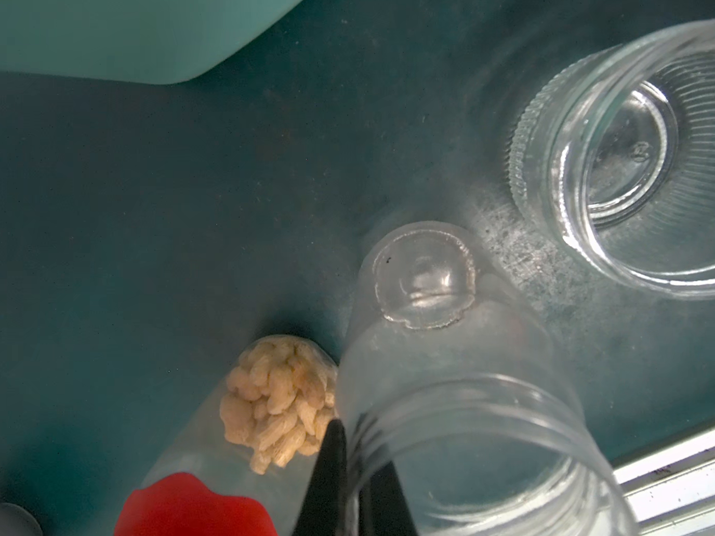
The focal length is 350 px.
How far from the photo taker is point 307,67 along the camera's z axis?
6.56 inches

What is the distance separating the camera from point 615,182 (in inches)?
6.47

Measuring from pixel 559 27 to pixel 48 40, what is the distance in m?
0.185

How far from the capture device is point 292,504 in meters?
0.168

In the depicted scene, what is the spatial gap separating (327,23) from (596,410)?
0.792ft

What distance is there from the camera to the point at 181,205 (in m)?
0.199

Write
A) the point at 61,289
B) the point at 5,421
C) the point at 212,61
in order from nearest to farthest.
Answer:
the point at 212,61 → the point at 61,289 → the point at 5,421

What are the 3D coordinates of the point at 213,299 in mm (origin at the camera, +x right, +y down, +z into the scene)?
(-89, 18, 216)

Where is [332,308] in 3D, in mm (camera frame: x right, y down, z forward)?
(-15, 22, 207)

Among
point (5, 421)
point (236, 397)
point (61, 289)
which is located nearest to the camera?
point (236, 397)

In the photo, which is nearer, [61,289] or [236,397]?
[236,397]

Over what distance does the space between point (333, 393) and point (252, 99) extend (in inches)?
5.94

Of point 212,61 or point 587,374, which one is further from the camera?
point 587,374

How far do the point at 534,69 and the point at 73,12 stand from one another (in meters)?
0.169

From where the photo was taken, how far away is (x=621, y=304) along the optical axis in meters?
0.184

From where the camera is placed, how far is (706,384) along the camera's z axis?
19.2cm

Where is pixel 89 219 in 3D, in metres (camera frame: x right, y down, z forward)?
(-0.165, -0.028, 0.210)

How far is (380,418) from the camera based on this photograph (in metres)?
0.092

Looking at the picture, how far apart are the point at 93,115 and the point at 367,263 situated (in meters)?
0.172

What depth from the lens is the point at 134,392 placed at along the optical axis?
25.0cm

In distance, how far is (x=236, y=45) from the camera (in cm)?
15.2

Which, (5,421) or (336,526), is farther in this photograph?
(5,421)

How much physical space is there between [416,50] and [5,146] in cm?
24.6
